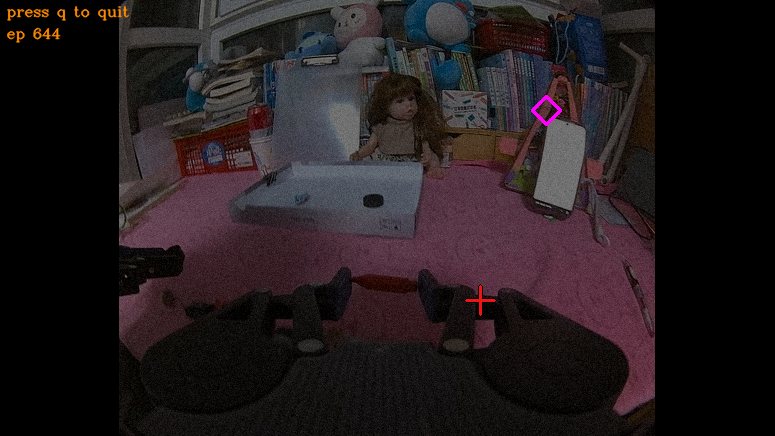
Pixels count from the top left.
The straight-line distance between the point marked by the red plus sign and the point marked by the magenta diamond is 42.1 cm.
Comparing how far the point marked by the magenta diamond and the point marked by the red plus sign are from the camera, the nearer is the point marked by the red plus sign.
